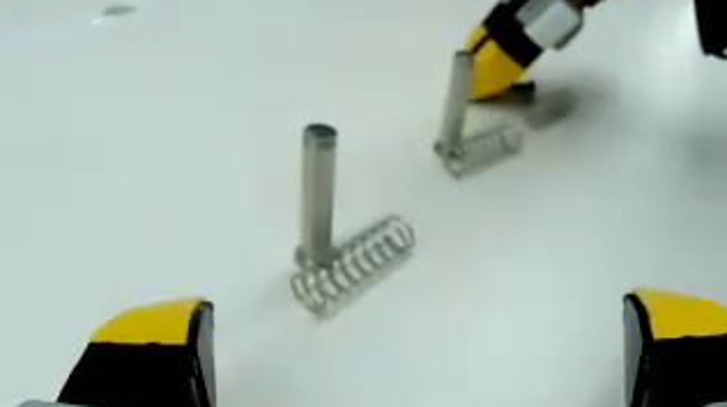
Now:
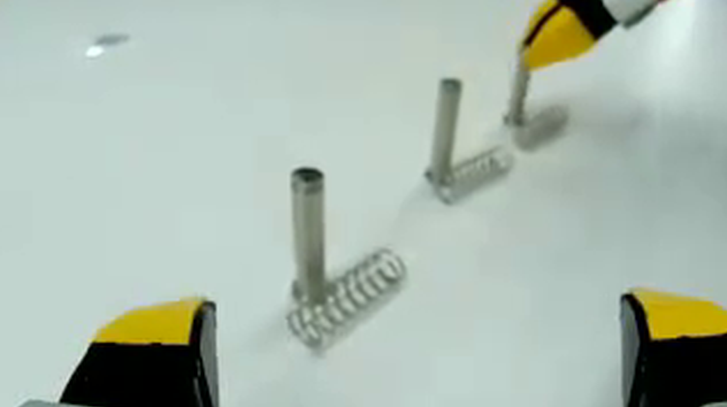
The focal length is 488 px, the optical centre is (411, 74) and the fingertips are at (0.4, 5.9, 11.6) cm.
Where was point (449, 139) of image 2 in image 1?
[460, 112]
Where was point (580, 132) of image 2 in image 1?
[588, 115]
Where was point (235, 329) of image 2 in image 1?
[236, 294]
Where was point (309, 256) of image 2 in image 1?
[315, 220]
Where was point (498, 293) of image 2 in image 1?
[505, 267]
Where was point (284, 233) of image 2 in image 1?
[289, 196]
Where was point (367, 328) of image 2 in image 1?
[373, 296]
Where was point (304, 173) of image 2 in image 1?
[317, 129]
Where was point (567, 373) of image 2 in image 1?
[567, 356]
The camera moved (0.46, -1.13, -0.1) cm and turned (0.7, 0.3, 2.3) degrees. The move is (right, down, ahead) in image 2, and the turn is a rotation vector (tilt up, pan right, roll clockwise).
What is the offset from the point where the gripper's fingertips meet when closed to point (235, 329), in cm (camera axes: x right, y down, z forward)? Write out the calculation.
Same point in image 1: (236, 294)
Lens distortion: too large to triangulate
Depth by eye: about 15.7 cm
Right of the camera: about -6.6 cm
Down from the camera: about 9.6 cm
From the fingertips = (right, down, depth) - fingertips = (-6.6, 9.6, 15.7) - (0.4, 5.9, 11.6) = (-7.0, 3.7, 4.1) cm
Would closing now pinch that exact spot? no
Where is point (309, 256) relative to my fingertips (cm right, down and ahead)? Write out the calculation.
Same point in image 1: (315, 220)
Lens distortion: too large to triangulate
Depth by eye: about 16.7 cm
Right of the camera: about -3.7 cm
Down from the camera: about 6.6 cm
From the fingertips = (right, down, depth) - fingertips = (-3.7, 6.6, 16.7) - (0.4, 5.9, 11.6) = (-4.1, 0.7, 5.1) cm
Would closing now pinch that exact spot? no
